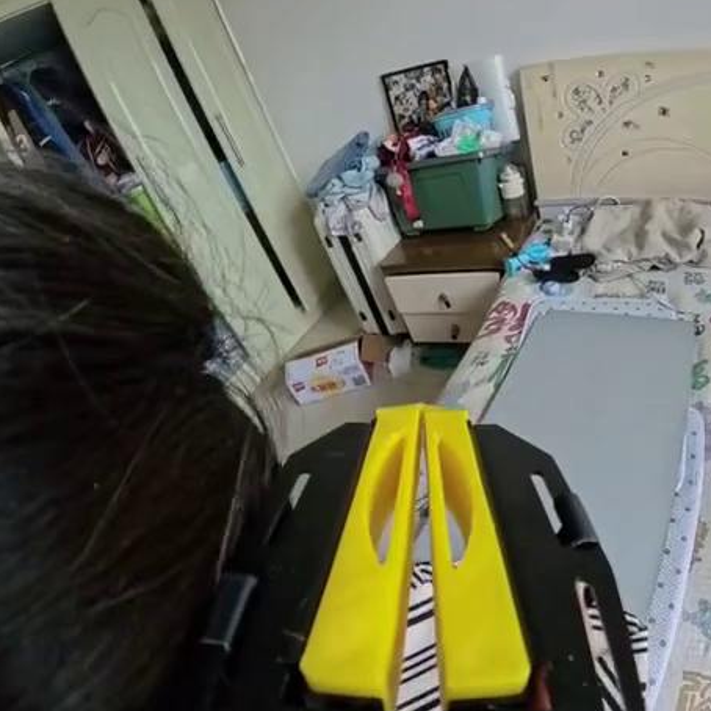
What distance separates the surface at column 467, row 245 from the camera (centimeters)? About 156.3 centimeters
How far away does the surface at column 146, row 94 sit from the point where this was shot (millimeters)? About 1684 millimeters
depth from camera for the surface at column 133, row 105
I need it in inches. About 65.2 inches
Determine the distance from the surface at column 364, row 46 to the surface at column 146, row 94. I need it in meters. About 0.937 meters
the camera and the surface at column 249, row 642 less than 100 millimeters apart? Yes
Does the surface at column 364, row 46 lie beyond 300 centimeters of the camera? No
